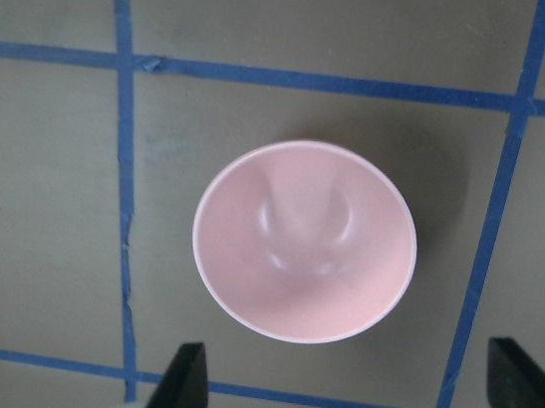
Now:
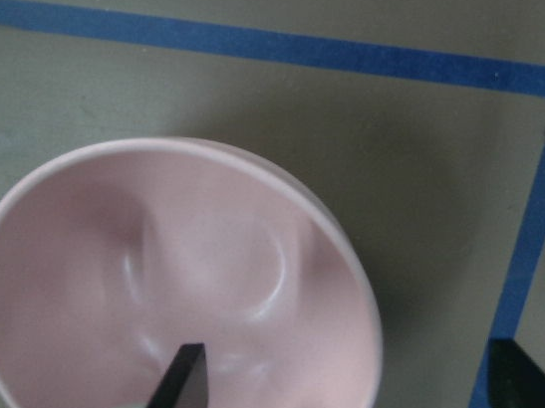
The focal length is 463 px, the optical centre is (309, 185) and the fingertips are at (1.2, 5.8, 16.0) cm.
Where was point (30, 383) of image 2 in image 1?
[219, 281]
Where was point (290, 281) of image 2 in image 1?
[355, 223]
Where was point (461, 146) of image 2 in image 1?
[457, 141]
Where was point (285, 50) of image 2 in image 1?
[353, 88]
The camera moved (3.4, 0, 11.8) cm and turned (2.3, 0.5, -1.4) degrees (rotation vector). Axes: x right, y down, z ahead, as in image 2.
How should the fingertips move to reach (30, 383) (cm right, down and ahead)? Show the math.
In image 1: (219, 281)
Lens distortion: small
Without the rotation = (219, 281) rotated by (-2.3, -0.5, 1.4) degrees = (211, 298)
Parallax in x = 211 - 30 = 181 px
Pixels from centre = 211 - 309 = -98 px
Depth = (focal length · move right - pixels from centre · move ahead) / parallax = (463 · 3.4 - (-98) · 11.8) / 181 = (1574.2 - (-1156.4)) / 181 = 2730.6 / 181 = 15.1 cm
Right of the camera = (x - centre x) · depth / focal length = (30 - 309) · 15.1 / 463 = -9.1 cm
Down from the camera = (y - centre y) · depth / focal length = (383 - 185) · 15.1 / 463 = 6.5 cm
Offset = (right, down, depth) - fingertips = (-9.1, 6.5, 15.1) - (1.2, 5.8, 16.0) = (-10.3, 0.7, -0.9) cm
Between the fingers? no
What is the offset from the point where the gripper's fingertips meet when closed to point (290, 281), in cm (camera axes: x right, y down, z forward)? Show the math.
In image 1: (355, 223)
Lens distortion: small
Without the rotation = (355, 223) rotated by (-2.3, -0.5, 1.4) degrees = (350, 243)
Parallax in x = 350 - 290 = 60 px
Pixels from centre = 350 - 309 = 41 px
Depth = (focal length · move right - pixels from centre · move ahead) / parallax = (463 · 3.4 - 41 · 11.8) / 60 = (1574.2 - 483.8) / 60 = 1090.4 / 60 = 18.2 cm
Right of the camera = (x - centre x) · depth / focal length = (290 - 309) · 18.2 / 463 = -0.7 cm
Down from the camera = (y - centre y) · depth / focal length = (281 - 185) · 18.2 / 463 = 3.8 cm
Offset = (right, down, depth) - fingertips = (-0.7, 3.8, 18.2) - (1.2, 5.8, 16.0) = (-1.9, -2.0, 2.2) cm
Between the fingers? no
